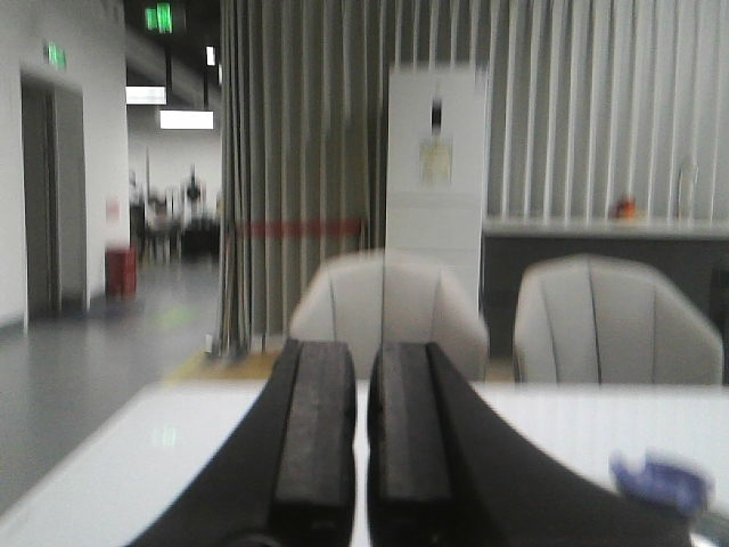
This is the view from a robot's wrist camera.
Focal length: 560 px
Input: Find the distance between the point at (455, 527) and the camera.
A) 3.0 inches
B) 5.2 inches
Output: A) 3.0 inches
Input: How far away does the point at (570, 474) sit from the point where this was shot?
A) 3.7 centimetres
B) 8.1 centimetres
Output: B) 8.1 centimetres
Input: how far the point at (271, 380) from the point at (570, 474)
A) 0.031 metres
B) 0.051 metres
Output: B) 0.051 metres
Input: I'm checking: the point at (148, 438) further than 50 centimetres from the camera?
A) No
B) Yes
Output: B) Yes
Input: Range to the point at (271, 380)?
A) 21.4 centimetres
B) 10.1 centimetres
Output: B) 10.1 centimetres
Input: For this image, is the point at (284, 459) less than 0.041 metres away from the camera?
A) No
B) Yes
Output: A) No
